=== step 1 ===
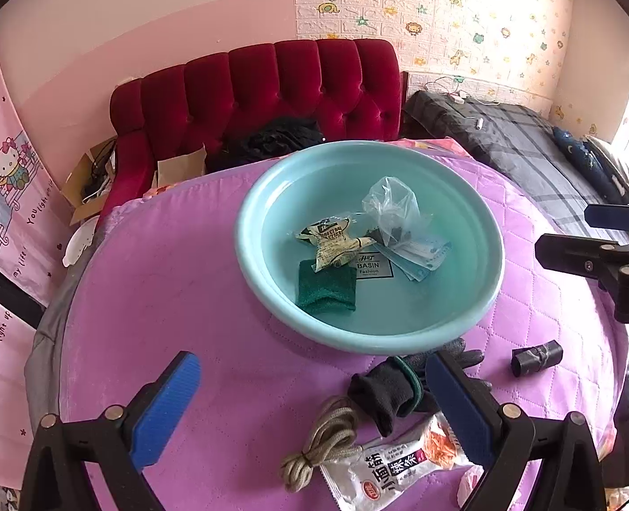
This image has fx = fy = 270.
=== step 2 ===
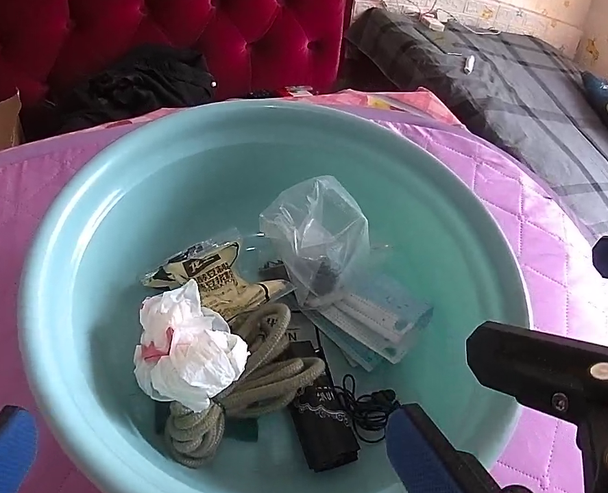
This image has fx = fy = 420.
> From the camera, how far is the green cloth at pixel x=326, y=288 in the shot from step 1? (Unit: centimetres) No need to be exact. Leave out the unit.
30
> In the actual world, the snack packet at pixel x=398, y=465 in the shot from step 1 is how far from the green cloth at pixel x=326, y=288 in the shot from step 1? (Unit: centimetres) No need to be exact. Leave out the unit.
20
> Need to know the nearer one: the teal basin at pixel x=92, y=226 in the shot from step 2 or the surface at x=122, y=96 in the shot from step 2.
teal basin at pixel x=92, y=226 in the shot from step 2
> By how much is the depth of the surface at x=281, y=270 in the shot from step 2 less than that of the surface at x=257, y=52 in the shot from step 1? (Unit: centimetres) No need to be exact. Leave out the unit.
56
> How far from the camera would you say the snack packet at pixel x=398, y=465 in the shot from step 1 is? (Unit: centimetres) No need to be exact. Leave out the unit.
18
